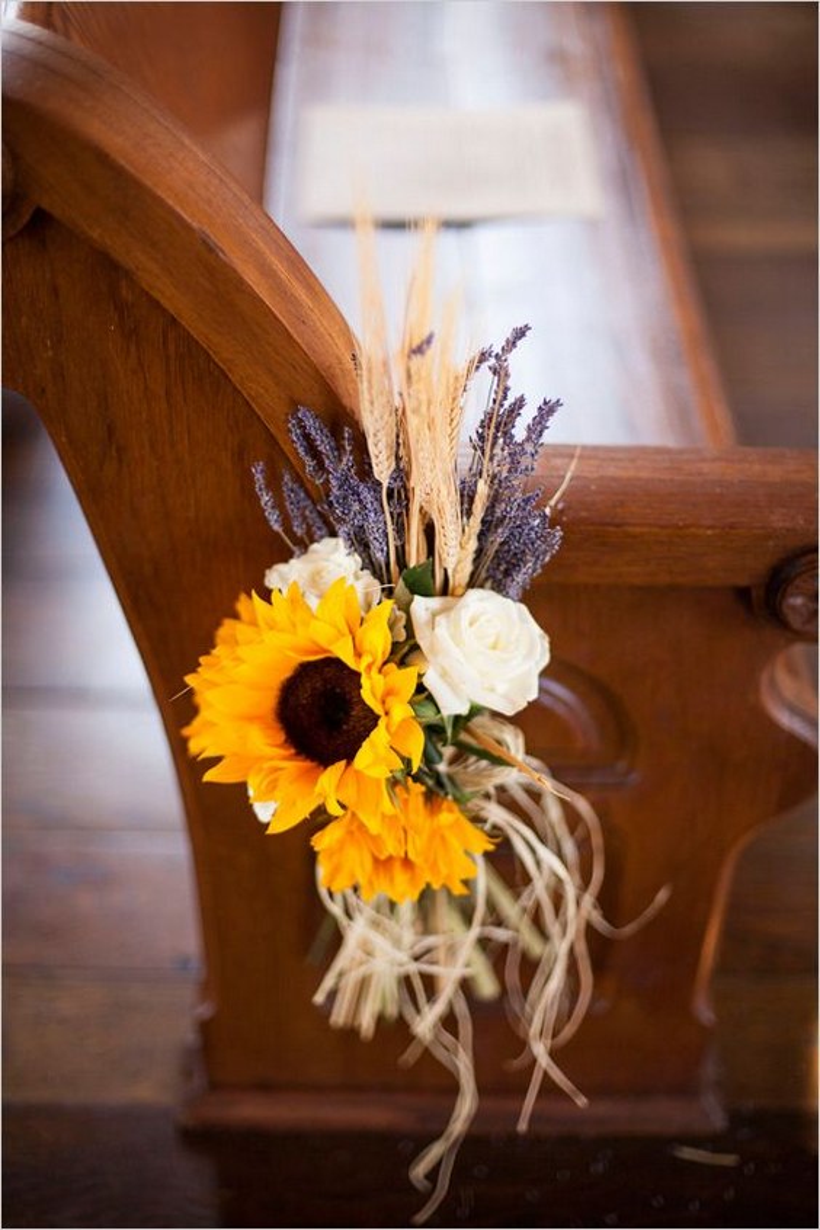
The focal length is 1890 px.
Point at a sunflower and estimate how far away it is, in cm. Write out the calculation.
Position in the image: (306, 707)
Opposite edges: (242, 596), (378, 829)
Span in the image = √((378 − 242)² + (829 − 596)²) = 270 px
Physical span ≈ 12.6 cm
Distance from the camera = focal length × physical span ÷ span in the image = 1890 × 12.6 ÷ 270 = 88.2 cm
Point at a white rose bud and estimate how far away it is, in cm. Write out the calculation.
Position in the image: (480, 650)
Opposite edges: (410, 608), (537, 686)
Span in the image = √((537 − 410)² + (686 − 608)²) = 149 px
Physical span ≈ 7.0 cm
Distance from the camera = focal length × physical span ÷ span in the image = 1890 × 7.0 ÷ 149 = 88.8 cm
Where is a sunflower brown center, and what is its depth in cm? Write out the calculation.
Position in the image: (324, 711)
Opposite edges: (311, 662), (338, 759)
Span in the image = √((338 − 311)² + (759 − 662)²) = 101 px
Physical span ≈ 4.7 cm
Distance from the camera = focal length × physical span ÷ span in the image = 1890 × 4.7 ÷ 101 = 88.0 cm
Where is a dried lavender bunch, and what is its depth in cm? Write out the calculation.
Position in the image: (508, 483)
Opposite edges: (508, 338), (511, 596)
Span in the image = √((511 − 508)² + (596 − 338)²) = 258 px
Physical span ≈ 12.5 cm
Distance from the camera = focal length × physical span ÷ span in the image = 1890 × 12.5 ÷ 258 = 91.6 cm
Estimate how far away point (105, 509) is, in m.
1.003
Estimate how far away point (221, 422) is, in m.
0.951
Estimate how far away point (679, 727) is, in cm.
113.5
